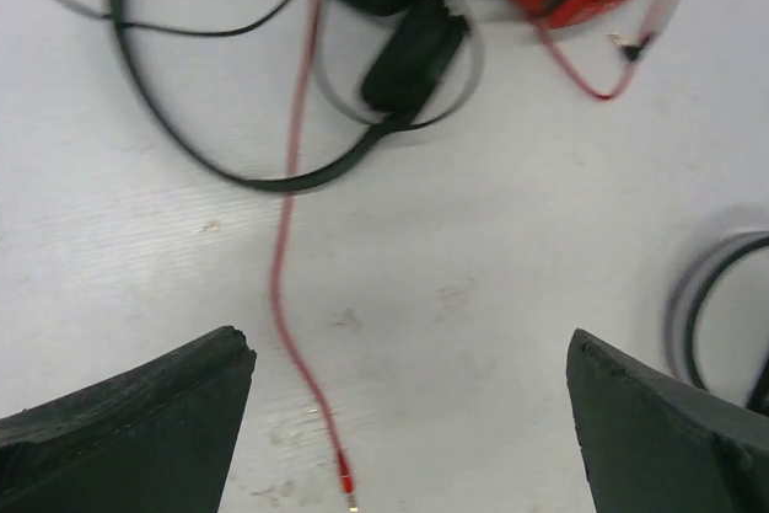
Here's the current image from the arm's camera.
Quick check: fingertips to the black headphones at (x=415, y=55), along the approach axis, how far? Answer: About 16.5cm.
